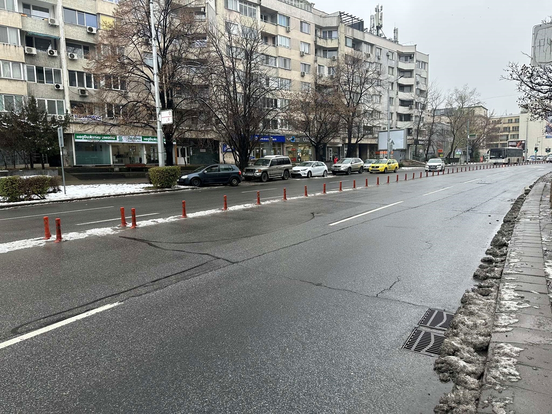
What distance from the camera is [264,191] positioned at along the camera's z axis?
20.8m

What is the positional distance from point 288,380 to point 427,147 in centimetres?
7217

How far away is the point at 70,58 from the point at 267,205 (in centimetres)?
3068

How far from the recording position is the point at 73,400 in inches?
108

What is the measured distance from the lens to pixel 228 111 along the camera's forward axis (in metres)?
27.8

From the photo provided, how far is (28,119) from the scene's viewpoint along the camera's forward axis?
26.5 meters

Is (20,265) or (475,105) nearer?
(20,265)

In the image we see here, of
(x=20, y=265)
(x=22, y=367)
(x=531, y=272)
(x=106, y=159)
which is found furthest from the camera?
(x=106, y=159)

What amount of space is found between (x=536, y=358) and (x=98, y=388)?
3646 millimetres

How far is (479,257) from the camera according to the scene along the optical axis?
6.71 metres

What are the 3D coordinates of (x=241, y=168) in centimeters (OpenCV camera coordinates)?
(-290, -324, 3019)

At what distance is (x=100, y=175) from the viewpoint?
101 ft

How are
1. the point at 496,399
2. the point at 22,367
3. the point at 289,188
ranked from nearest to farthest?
the point at 496,399
the point at 22,367
the point at 289,188

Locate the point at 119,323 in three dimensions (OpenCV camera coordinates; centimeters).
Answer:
(-175, 130, 407)

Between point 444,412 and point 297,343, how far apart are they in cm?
141

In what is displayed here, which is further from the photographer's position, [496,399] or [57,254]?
[57,254]

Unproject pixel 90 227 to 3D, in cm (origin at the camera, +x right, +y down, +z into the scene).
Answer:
(-509, 56, 996)

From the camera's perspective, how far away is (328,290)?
16.5 ft

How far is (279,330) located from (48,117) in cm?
3629

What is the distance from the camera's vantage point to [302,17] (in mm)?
52469

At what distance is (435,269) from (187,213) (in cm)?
848

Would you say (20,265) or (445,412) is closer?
(445,412)

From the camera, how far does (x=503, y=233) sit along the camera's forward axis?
8375 mm
